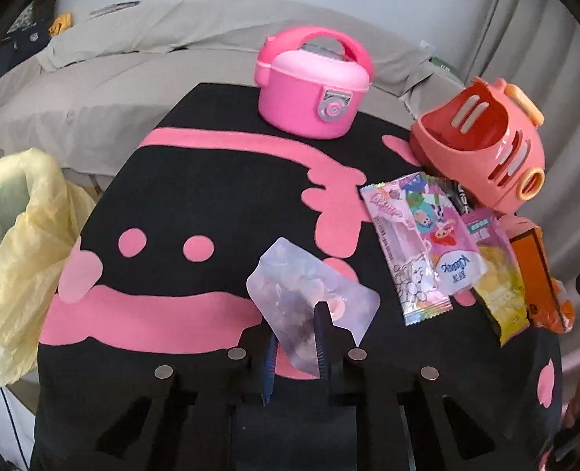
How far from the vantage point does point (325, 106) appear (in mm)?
193

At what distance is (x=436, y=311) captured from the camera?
13.6cm

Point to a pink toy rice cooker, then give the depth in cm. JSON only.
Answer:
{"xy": [313, 86], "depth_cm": 18.0}

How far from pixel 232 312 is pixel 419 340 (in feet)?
0.396

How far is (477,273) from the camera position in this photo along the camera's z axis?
0.150 meters

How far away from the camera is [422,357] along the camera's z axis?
124 millimetres

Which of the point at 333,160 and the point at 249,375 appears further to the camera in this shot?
the point at 333,160

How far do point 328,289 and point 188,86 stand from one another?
1.934ft

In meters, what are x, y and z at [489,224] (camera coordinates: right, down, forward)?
(0.178, -0.012, 0.158)

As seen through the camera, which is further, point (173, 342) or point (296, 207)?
point (296, 207)

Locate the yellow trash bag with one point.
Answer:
[18,231]

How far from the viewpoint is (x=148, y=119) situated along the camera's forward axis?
43.4 cm

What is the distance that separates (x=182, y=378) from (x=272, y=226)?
0.112 metres

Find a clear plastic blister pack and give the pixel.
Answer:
(313, 293)

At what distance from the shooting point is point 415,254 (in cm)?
15.6

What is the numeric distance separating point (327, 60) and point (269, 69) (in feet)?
0.176

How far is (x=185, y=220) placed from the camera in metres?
0.146

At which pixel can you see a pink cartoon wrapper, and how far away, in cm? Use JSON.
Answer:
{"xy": [415, 234], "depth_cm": 16.4}

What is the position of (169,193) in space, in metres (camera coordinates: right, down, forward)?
(-0.087, -0.031, 0.156)

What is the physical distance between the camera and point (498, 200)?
0.222 meters

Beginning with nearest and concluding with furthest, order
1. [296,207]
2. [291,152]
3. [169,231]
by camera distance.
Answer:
[169,231]
[296,207]
[291,152]
